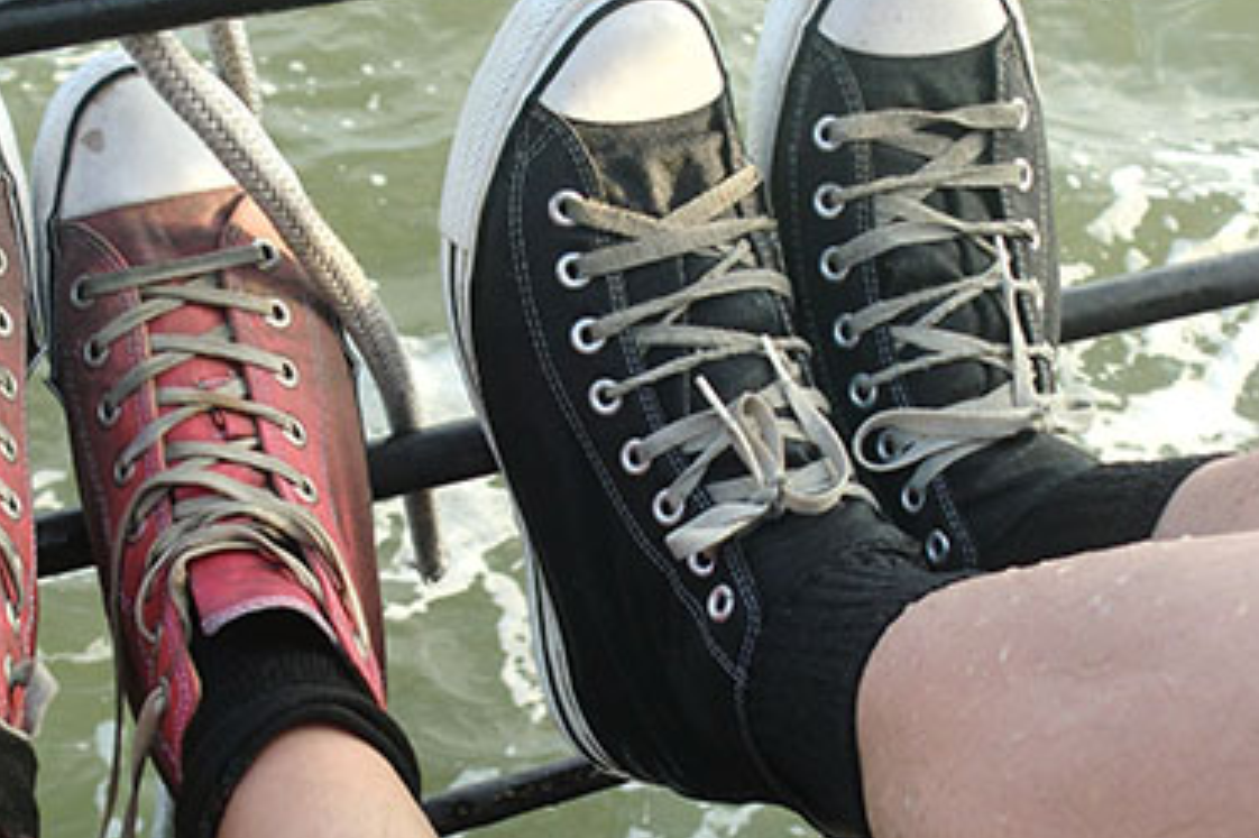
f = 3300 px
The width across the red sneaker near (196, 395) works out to 9.1 cm.
